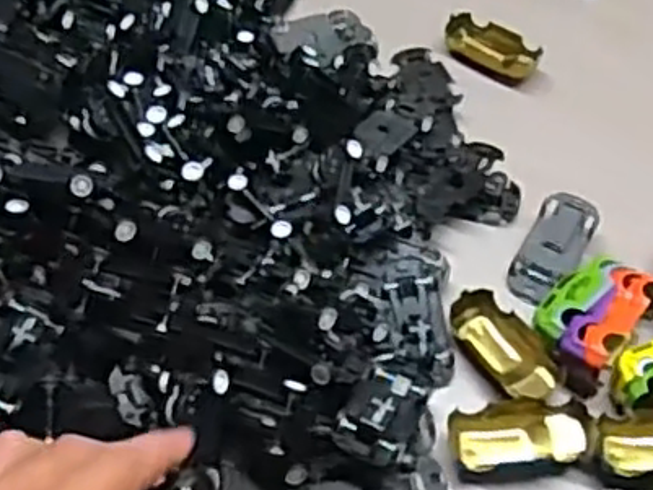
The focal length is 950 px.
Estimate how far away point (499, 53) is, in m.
0.596
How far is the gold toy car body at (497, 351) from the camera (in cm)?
45.6
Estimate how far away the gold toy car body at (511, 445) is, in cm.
42.9
